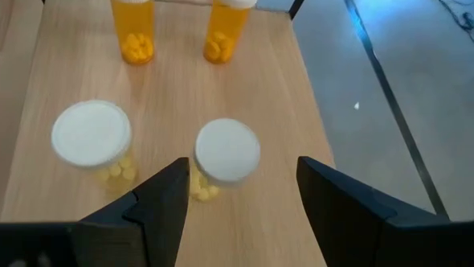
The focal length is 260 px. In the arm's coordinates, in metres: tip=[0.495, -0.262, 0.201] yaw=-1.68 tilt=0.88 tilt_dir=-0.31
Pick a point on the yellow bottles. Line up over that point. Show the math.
Yellow bottles: pixel (227, 158)
Going straight down, the gripper lands at: (248, 167)
Offset right in the image ≈ -0.011 m
Offset up in the image ≈ -0.001 m
Image right, in the arm's axes = (cos(yaw), sin(yaw)) = (cos(-1.68), sin(-1.68)) = (-0.109, -0.994)
Image up, in the arm's axes = (-sin(yaw), cos(yaw)) = (0.994, -0.109)
Move = offset right × image right + offset up × image up = -0.011 × (-0.109, -0.994) + (-0.001) × (0.994, -0.109) = (0.000, 0.011) m
Target = tip + move = (0.495, -0.262) + (0.000, 0.011) = (0.495, -0.251) m
Distance to move = √(0.000² + 0.011²) = 0.011 m
Lined up before moving (within 0.02 m)? 0.011 < 0.02, so yes
